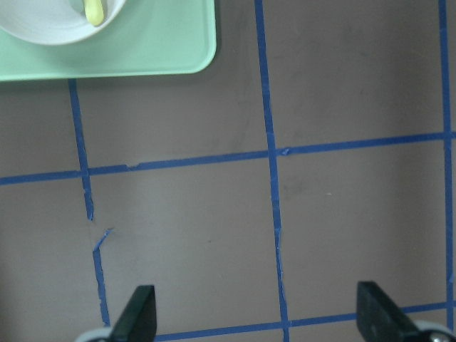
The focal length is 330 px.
the rectangular mint-green tray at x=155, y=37 side relative to gripper (left/right):
left
depth to the rectangular mint-green tray (centimeters):
41.1
